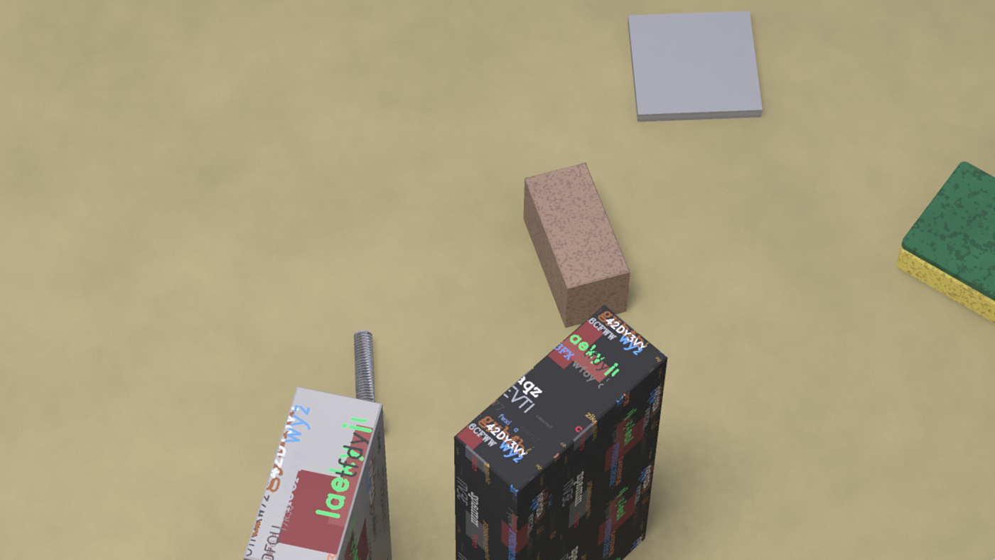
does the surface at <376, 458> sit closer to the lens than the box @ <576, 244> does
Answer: yes
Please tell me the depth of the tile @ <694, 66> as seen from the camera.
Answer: ~1.44 metres
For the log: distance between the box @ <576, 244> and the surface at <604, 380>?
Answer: ~0.21 metres
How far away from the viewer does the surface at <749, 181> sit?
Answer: ~1.41 metres
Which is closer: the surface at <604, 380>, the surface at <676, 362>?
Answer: the surface at <604, 380>
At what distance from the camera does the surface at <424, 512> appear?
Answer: ~1.30 metres
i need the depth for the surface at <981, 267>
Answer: ~1.35 metres
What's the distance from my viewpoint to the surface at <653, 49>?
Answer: ~1.44 metres
